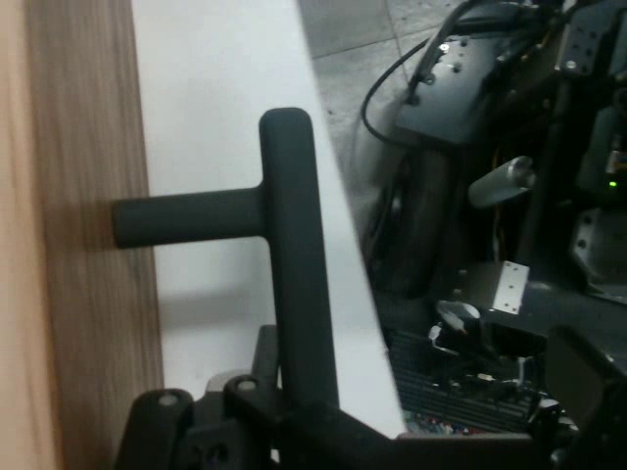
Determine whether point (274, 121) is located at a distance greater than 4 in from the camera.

yes

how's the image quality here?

Somewhat soft and grainy

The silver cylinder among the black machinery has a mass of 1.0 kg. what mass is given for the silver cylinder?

1.0 kg

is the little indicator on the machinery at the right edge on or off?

On, glowing green

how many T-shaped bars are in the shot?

There is one T-shaped bar.

